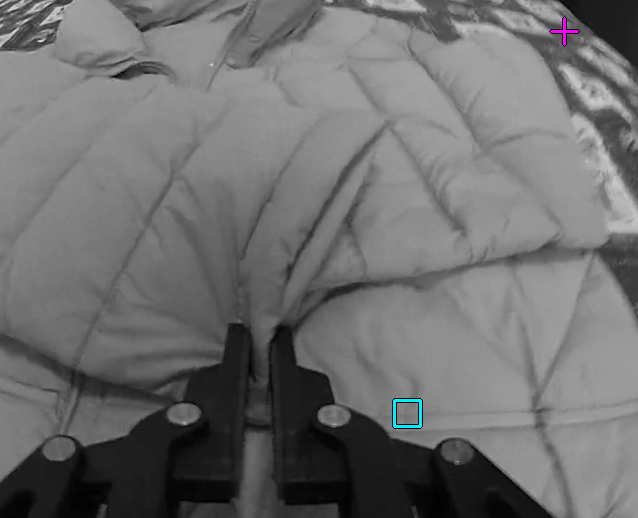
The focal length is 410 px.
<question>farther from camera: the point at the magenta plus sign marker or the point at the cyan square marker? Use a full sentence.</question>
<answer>Of the point at the magenta plus sign marker and the point at the cyan square marker, the camera is farther from the point at the magenta plus sign marker.</answer>
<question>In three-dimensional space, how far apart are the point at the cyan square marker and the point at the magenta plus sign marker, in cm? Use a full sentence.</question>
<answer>distance from the point at the cyan square marker to the point at the magenta plus sign marker is roughly 59.7 cm</answer>
